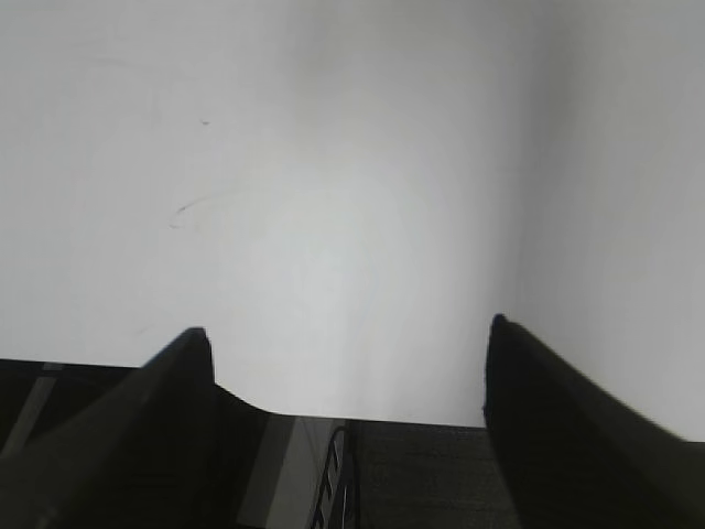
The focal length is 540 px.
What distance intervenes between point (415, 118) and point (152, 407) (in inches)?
8.66

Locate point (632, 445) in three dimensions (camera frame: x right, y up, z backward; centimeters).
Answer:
(3.8, -2.8, -7.5)

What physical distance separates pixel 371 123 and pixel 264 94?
0.184ft

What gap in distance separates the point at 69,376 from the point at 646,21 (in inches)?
14.63

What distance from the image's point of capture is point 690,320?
0.307 meters

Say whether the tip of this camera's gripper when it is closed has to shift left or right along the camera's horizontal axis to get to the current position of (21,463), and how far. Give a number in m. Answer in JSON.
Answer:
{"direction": "left", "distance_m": 0.042}

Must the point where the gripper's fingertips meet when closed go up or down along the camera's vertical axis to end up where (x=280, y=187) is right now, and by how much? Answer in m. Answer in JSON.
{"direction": "up", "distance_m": 0.056}

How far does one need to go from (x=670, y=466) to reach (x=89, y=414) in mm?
82

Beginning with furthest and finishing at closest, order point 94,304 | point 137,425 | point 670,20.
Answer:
point 94,304 → point 670,20 → point 137,425

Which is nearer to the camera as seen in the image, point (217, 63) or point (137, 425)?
point (137, 425)

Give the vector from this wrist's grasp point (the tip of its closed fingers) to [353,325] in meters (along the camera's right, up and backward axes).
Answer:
(0.000, -0.021, -0.190)

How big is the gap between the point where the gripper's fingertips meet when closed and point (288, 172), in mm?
180

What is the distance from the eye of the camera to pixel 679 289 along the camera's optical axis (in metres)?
0.302

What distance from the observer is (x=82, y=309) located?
309 millimetres

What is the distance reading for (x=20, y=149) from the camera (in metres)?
0.283

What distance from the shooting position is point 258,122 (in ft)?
0.913

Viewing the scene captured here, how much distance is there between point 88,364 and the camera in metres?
0.320

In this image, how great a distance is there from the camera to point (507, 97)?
274mm

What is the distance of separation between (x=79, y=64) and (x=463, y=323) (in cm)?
24.3

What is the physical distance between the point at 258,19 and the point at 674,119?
8.42 inches

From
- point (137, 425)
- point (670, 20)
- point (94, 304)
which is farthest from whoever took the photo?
point (94, 304)

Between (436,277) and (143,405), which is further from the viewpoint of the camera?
(436,277)

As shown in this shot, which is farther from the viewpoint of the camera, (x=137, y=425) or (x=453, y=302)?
(x=453, y=302)

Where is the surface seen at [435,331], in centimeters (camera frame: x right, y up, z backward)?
(4.6, -5.0, -31.1)

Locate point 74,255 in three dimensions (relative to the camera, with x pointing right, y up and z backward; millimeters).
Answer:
(-154, -6, -300)

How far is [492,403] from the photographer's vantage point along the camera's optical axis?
0.385 feet

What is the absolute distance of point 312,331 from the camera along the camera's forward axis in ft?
1.024
